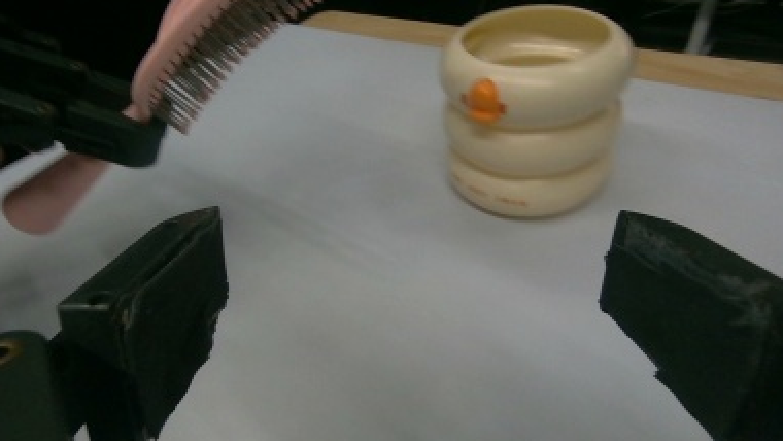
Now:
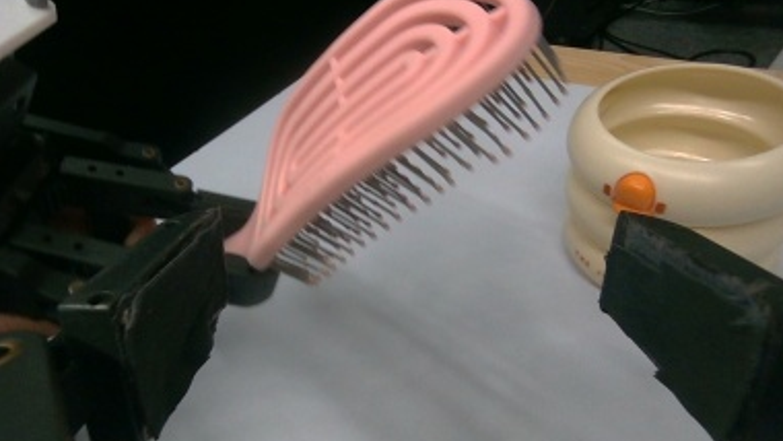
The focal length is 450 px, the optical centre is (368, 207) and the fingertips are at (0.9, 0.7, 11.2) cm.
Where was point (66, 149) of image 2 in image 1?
out of view
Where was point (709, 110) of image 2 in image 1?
[551, 48]
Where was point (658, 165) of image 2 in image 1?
[502, 73]
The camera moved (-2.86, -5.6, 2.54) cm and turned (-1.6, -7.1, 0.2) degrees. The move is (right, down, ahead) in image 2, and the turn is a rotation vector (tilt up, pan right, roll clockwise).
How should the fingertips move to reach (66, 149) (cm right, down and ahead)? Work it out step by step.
Same point in image 1: out of view, so can't triangulate
Estimated depth ≈ 17.8 cm
Right of the camera = (x - centre x) × depth / focal length = (66 - 368) × 17.8 / 450 = -11.9 cm
Down from the camera = (y - centre y) × depth / focal length = (149 - 207) × 17.8 / 450 = -2.3 cm
Offset = (right, down, depth) - fingertips = (-11.9, -2.3, 17.8) - (0.9, 0.7, 11.2) = (-12.8, -3.0, 6.6) cm
Would the fingertips close on that exact spot? no
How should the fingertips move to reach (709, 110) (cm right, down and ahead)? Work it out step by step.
Same point in image 1: (551, 48)
Lens distortion: small
With the camera's turn undone = (551, 48) rotated by (1.6, 7.1, -0.2) degrees = (622, 23)
Disparity in x = 622 - 709 = -87 px
Pixels from centre = 622 - 368 = 254 px
Depth = (focal length × move right - pixels from centre × move ahead) / disparity = (450 × (-2.86) - 254 × 2.54) / (-87) = (-1287 - 645.16) / (-87) = -1932.16 / (-87) = 22.2 cm
Right of the camera ≈ 17.1 cm
Down from the camera ≈ -4.9 cm
Offset = (right, down, depth) - fingertips = (17.1, -4.9, 22.2) - (0.9, 0.7, 11.2) = (16.2, -5.6, 11.0) cm
Would the fingertips close on that exact spot? no
